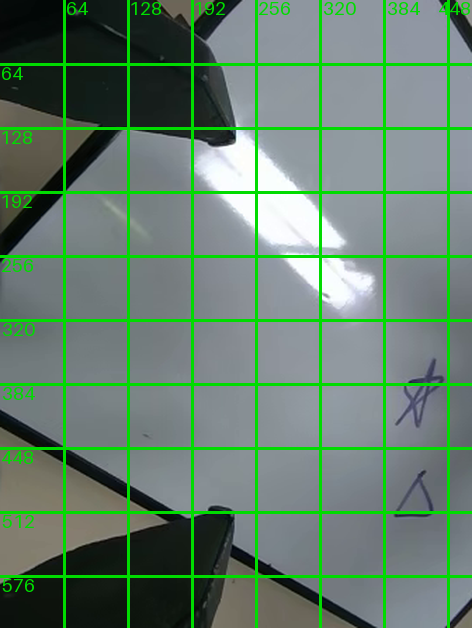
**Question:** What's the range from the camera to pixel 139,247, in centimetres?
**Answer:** Approximately 17.0 centimetres

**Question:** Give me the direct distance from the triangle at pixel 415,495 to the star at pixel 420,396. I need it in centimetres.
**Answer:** Approximately 5.0 centimetres

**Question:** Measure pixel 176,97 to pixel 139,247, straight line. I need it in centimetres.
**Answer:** Approximately 9.4 centimetres

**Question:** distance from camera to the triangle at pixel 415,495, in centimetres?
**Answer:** Approximately 24.3 centimetres

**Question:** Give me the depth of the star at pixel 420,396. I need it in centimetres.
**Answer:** Approximately 22.3 centimetres

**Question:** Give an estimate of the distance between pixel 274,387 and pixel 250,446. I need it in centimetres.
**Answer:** Approximately 2.5 centimetres

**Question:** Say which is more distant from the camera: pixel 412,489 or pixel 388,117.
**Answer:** Pixel 412,489

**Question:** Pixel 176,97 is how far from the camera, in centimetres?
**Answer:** Approximately 7.9 centimetres

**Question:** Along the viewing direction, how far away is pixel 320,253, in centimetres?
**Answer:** Approximately 18.8 centimetres

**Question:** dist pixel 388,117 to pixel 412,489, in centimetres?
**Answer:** Approximately 15.8 centimetres

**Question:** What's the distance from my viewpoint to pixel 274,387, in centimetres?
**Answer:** Approximately 20.2 centimetres

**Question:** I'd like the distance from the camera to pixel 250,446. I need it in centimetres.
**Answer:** Approximately 20.7 centimetres

